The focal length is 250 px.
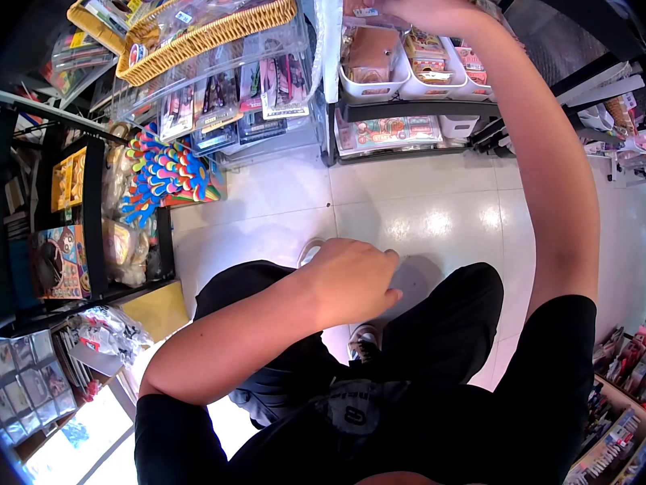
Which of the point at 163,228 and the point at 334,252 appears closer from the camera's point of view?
the point at 334,252

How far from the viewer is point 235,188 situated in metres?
0.765

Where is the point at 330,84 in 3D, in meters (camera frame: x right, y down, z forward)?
(0.008, -0.190, 0.256)

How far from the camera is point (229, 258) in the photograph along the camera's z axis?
30.97 inches

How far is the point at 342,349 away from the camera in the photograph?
2.490 ft

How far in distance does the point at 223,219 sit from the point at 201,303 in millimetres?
538

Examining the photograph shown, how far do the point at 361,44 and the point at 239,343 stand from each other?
0.356 meters

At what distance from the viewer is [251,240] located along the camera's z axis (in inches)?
30.95

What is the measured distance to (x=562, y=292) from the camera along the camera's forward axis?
151 mm

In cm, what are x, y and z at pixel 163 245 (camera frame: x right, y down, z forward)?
(-53.9, 0.8, 71.7)

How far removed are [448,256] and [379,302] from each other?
2.105 feet

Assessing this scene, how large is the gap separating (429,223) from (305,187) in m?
0.413

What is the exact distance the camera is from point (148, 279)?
2.299 ft

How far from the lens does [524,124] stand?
15.3cm

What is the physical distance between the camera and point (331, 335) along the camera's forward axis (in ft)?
2.603

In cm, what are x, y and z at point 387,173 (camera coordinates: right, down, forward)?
(20.1, -21.6, 74.0)

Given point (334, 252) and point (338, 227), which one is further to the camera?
point (338, 227)

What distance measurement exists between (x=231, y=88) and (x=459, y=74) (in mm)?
370

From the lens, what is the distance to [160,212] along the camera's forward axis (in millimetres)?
688

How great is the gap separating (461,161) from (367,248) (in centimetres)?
68.5
